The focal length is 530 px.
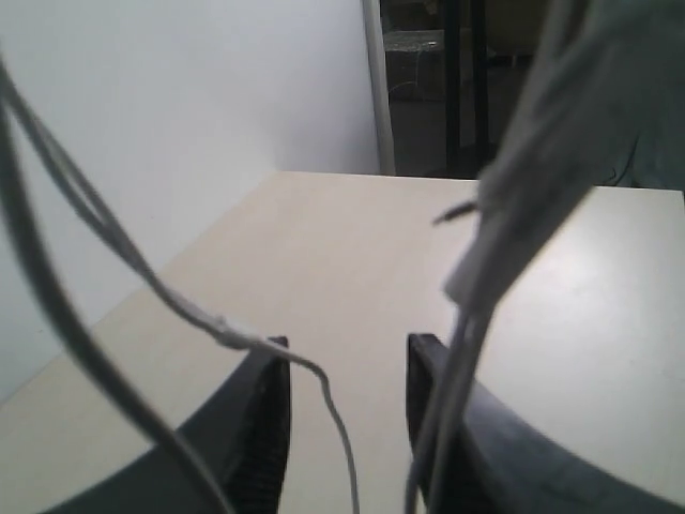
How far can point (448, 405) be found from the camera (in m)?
0.091

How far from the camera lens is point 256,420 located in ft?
0.309

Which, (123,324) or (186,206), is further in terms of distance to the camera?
(186,206)

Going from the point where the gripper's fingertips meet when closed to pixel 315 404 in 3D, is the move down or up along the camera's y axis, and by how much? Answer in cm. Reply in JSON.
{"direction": "down", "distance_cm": 14.0}

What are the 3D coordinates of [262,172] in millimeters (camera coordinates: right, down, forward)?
(-153, -117, 1029)

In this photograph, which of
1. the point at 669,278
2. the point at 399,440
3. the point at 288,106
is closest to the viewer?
the point at 399,440

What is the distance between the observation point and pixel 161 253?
80.0cm

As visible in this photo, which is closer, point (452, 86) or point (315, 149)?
point (315, 149)

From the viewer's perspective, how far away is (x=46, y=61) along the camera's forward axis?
1.980 ft

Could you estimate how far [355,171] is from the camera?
1.450 metres

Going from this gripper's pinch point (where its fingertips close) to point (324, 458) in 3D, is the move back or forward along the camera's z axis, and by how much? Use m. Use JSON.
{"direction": "forward", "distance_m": 0.355}

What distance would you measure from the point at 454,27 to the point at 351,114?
123.4 cm

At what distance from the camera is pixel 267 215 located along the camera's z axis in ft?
2.986

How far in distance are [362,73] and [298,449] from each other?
3.696 ft

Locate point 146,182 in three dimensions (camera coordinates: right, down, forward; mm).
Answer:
(-279, -72, 757)

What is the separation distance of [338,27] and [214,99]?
51.5 cm

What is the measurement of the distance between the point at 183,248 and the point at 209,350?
0.862ft

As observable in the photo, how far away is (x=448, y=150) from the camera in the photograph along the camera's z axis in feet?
8.401

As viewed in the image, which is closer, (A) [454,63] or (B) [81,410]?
(B) [81,410]

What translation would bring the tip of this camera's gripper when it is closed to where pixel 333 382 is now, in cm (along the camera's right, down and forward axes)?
(-1.0, 12.5, 43.2)

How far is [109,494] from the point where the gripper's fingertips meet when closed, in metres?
0.063

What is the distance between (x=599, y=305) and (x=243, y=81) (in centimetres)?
67.8

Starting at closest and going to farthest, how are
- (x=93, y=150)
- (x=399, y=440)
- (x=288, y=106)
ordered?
1. (x=399, y=440)
2. (x=93, y=150)
3. (x=288, y=106)

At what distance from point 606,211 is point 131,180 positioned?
67.5 centimetres

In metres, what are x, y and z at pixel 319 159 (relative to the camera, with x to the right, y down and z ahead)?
(-0.051, -0.174, 1.244)

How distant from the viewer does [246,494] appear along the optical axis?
88 millimetres

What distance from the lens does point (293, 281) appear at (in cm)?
72.7
